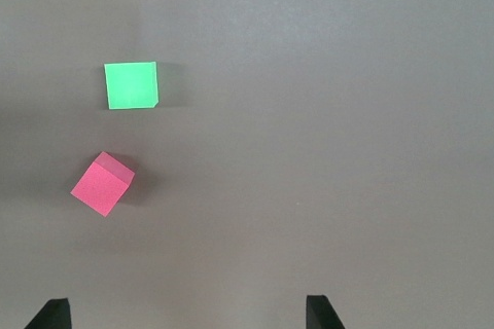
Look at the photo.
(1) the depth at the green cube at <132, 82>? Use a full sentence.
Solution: Seen from the camera, the green cube at <132, 82> lies at a depth of 53 cm.
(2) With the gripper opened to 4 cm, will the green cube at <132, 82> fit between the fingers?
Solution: nope
